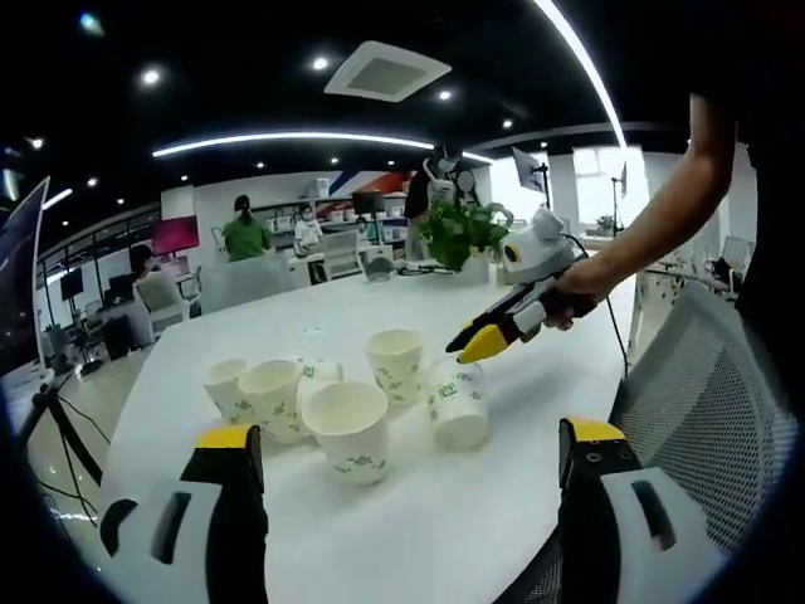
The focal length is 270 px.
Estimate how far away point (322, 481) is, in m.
0.208
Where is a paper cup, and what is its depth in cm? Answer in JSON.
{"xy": [278, 420], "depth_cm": 23.7}
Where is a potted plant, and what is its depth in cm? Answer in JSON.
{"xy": [459, 233], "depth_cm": 81.3}
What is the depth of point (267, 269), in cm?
108.8
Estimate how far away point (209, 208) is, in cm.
366.5
